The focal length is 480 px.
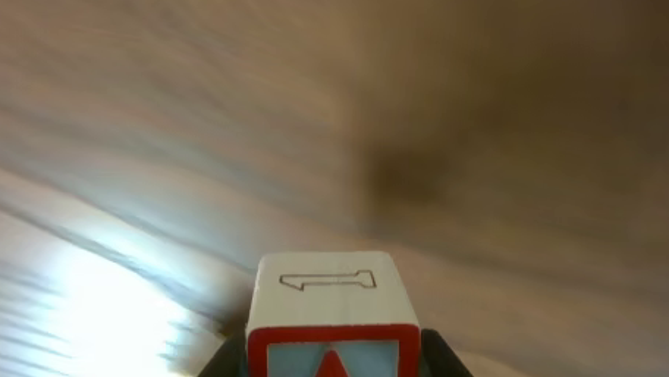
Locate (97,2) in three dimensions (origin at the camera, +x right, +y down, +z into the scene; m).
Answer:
(-0.075, -0.059, 0.150)

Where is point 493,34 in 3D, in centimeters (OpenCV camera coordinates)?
(5.0, -4.8, 15.1)

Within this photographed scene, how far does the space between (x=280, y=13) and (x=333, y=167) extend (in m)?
0.051

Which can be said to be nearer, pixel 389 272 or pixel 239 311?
pixel 389 272

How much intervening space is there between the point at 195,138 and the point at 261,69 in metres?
0.031

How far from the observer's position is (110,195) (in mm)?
158

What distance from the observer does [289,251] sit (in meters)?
0.160

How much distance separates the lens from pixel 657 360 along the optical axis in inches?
6.50

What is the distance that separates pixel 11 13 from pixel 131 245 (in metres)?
0.084

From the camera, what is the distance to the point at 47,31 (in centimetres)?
15.1

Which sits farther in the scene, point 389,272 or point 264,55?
point 264,55

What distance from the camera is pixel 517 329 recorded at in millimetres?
164

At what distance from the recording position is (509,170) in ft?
0.514

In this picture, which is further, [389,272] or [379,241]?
[379,241]

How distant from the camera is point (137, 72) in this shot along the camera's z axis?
0.501 feet

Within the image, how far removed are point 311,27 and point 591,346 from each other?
144 mm

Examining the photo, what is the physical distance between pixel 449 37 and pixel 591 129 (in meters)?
0.055

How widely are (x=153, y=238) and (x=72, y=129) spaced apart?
4.4 cm

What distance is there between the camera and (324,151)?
156 mm

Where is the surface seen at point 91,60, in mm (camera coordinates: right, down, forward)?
(-78, -41, 152)

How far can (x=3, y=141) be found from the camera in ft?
0.510
